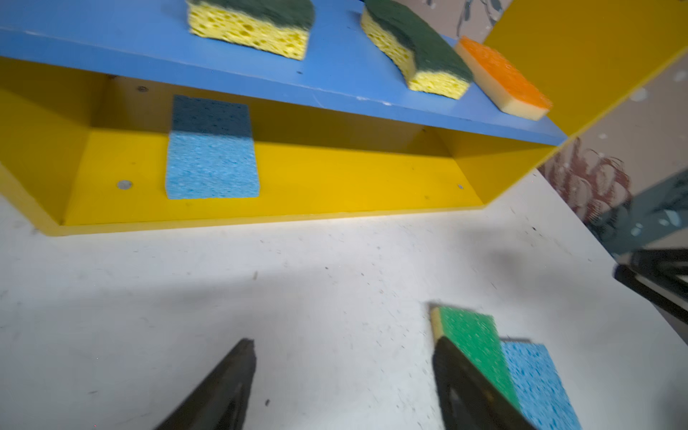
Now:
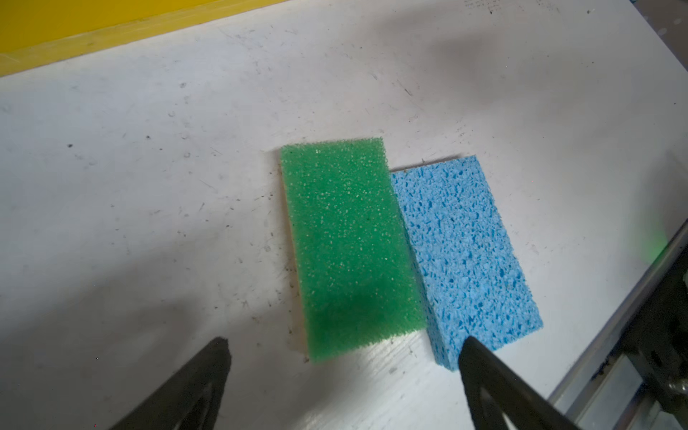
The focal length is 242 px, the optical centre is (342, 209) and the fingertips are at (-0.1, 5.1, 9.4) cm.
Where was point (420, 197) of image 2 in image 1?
[516, 364]
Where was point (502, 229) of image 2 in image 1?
[571, 407]
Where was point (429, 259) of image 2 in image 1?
[528, 415]
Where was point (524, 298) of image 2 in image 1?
out of view
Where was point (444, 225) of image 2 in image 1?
[534, 391]
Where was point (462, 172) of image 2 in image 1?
[538, 354]
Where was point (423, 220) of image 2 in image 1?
[520, 383]
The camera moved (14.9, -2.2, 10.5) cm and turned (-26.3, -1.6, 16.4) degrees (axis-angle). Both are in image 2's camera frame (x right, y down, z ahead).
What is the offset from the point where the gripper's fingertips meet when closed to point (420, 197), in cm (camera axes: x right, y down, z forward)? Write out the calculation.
Same point in image 1: (516, 364)
Lens distortion: small
Without the rotation = (516, 364) rotated by (26.3, 1.6, -16.4) degrees = (523, 191)
Shift in x = 523 − 420 = 103 px
Pixels from centre = 523 − 342 = 181 px
Depth = (focal length × move right − pixels from centre × move ahead) ÷ shift = (242 × 14.9 − 181 × 10.5) ÷ 103 = (3605.8 − 1900.5) ÷ 103 = 1705.3 ÷ 103 = 16.6 cm
Right of the camera = (x − centre x) × depth ÷ focal length = (420 − 342) × 16.6 ÷ 242 = 5.4 cm
Down from the camera = (y − centre y) × depth ÷ focal length = (197 − 209) × 16.6 ÷ 242 = -0.8 cm
From the fingertips = (right, down, depth) − fingertips = (5.4, -0.8, 16.6) − (-0.1, 5.1, 9.4) = (5.5, -5.9, 7.2) cm
Would closing now pinch that exact spot? no
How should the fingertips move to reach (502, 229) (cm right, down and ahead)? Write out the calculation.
Same point in image 1: (571, 407)
Lens distortion: small
Without the rotation = (571, 407) rotated by (26.3, 1.6, -16.4) degrees = (570, 211)
Shift in x = 570 − 502 = 68 px
Pixels from centre = 570 − 342 = 228 px
Depth = (focal length × move right − pixels from centre × move ahead) ÷ shift = (242 × 14.9 − 228 × 10.5) ÷ 68 = (3605.8 − 2394) ÷ 68 = 1211.8 ÷ 68 = 17.8 cm
Right of the camera = (x − centre x) × depth ÷ focal length = (502 − 342) × 17.8 ÷ 242 = 11.8 cm
Down from the camera = (y − centre y) × depth ÷ focal length = (229 − 209) × 17.8 ÷ 242 = 1.5 cm
From the fingertips = (right, down, depth) − fingertips = (11.8, 1.5, 17.8) − (-0.1, 5.1, 9.4) = (11.9, -3.6, 8.4) cm
Would closing now pinch that exact spot? no
